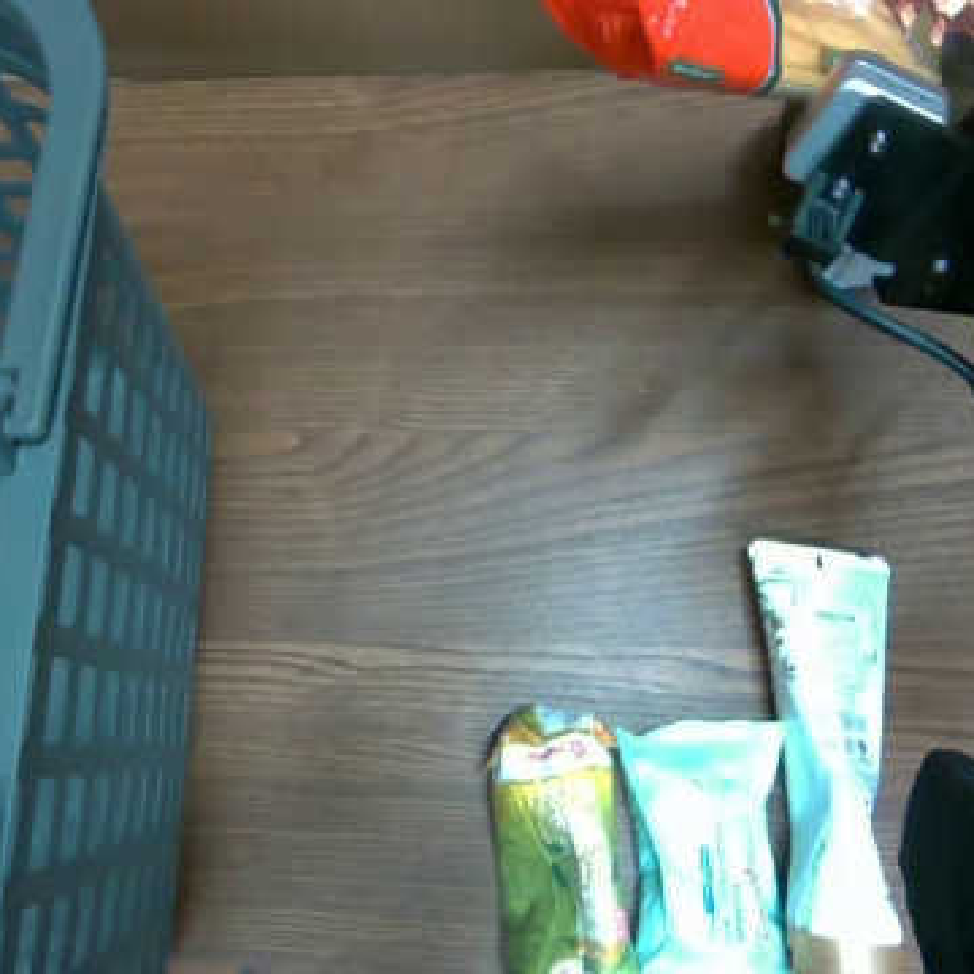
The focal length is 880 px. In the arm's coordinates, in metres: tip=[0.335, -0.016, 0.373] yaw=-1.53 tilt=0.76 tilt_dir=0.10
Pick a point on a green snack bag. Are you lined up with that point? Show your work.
Green snack bag: at (550, 761)
Going straight down, the gripper lands at: (459, 770)
Gap right in the picture ≈ 0.044 m
Gap up in the picture ≈ 0.005 m
Picture right, in the arm's axes = (cos(yaw), sin(yaw)) = (cos(-1.53), sin(-1.53)) = (0.041, -0.999)
Picture up, in the arm's axes = (-sin(yaw), cos(yaw)) = (0.999, 0.041)
Move = gap right · picture right + gap up · picture up = 0.044 · (0.041, -0.999) + 0.005 · (0.999, 0.041) = (0.007, -0.044) m
Target = tip + move = (0.335, -0.016) + (0.007, -0.044) = (0.342, -0.060) m
Distance to move = √(0.007² + (-0.044)²) = 0.045 m
Lined up (within 0.02 m)? 0.045 ≥ 0.02, so no
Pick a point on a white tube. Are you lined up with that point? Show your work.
White tube: at (821, 585)
Going straight down, the gripper lands at: (459, 770)
Gap right in the picture ≈ 0.187 m
Gap up in the picture ≈ 0.093 m
Picture right, in the arm's axes = (cos(yaw), sin(yaw)) = (cos(-1.53), sin(-1.53)) = (0.041, -0.999)
Picture up, in the arm's axes = (-sin(yaw), cos(yaw)) = (0.999, 0.041)
Move = gap right · picture right + gap up · picture up = 0.187 · (0.041, -0.999) + 0.093 · (0.999, 0.041) = (0.101, -0.183) m
Target = tip + move = (0.335, -0.016) + (0.101, -0.183) = (0.436, -0.199) m
Distance to move = √(0.101² + (-0.183)²) = 0.209 m
Lined up (within 0.02 m)? 0.209 ≥ 0.02, so no
